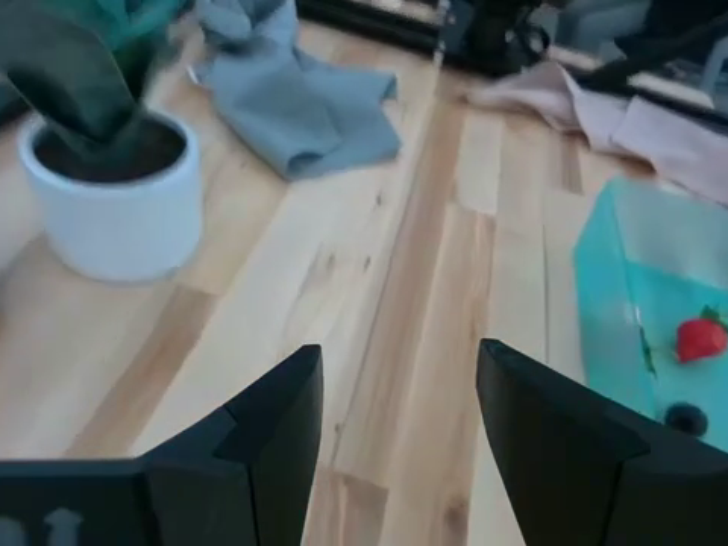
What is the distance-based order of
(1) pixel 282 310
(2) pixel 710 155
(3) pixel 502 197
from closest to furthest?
(1) pixel 282 310 < (3) pixel 502 197 < (2) pixel 710 155

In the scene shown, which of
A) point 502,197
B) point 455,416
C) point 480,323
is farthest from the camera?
point 502,197

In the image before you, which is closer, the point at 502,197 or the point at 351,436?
the point at 351,436

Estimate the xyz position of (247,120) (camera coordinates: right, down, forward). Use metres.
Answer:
(-0.102, -0.134, 0.430)

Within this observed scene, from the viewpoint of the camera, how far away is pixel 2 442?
0.229 metres

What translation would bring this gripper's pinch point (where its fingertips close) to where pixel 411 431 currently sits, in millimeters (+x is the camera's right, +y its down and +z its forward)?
(20, 70, 171)

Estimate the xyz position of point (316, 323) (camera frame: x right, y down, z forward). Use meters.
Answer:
(-0.031, 0.033, 0.317)

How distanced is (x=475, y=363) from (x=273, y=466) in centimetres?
27.3

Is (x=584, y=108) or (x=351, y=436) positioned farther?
(x=584, y=108)

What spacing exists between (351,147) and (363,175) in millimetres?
34

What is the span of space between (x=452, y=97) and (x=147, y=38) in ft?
1.346

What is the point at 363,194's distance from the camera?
421mm

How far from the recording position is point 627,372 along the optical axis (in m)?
0.291

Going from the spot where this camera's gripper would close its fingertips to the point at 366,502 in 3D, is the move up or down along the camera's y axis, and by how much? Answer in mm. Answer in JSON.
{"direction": "down", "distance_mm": 97}

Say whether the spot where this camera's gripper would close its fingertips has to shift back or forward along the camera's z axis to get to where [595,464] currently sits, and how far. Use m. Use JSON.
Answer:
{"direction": "back", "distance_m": 0.047}

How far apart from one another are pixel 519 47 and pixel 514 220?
0.996ft

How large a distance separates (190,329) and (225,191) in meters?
0.137

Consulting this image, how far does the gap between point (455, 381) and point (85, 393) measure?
213 mm

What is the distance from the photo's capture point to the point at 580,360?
0.346 m

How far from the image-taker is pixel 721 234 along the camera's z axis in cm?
41.1

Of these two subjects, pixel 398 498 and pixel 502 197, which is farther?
pixel 502 197

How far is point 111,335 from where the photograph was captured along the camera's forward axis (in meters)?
0.280

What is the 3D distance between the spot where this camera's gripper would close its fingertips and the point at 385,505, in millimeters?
172

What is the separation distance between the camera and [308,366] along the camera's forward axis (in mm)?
91

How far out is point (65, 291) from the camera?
0.297 metres

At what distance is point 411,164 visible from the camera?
46.9 centimetres

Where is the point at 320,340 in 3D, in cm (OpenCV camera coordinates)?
(-2.8, 4.3, 30.9)
